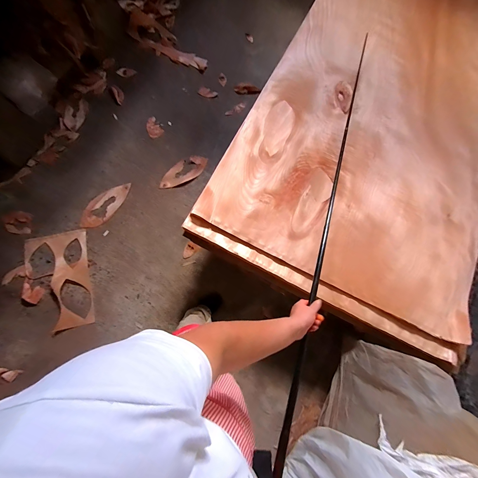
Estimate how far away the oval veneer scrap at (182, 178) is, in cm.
154.6
